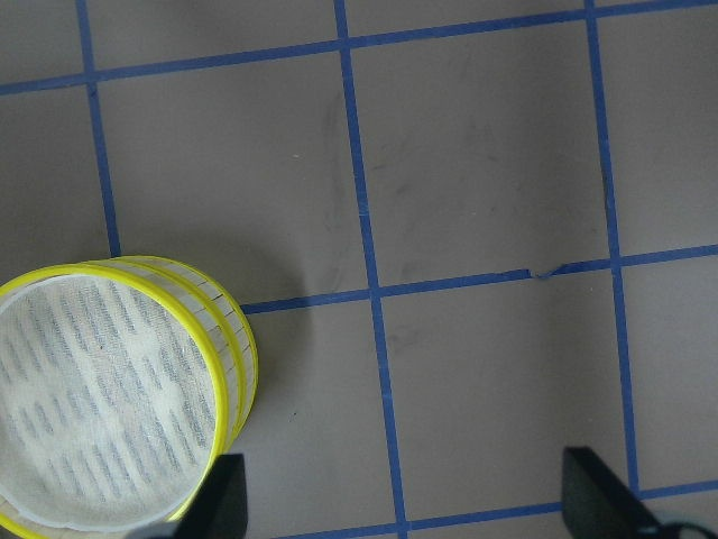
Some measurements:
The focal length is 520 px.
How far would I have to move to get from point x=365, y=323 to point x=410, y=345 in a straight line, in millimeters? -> 49mm
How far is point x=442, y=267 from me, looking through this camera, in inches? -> 19.9in
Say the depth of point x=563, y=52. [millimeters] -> 492mm
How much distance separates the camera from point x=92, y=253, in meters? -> 0.500m
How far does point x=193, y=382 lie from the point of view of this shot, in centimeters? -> 42.3cm
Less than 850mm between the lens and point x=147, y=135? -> yep
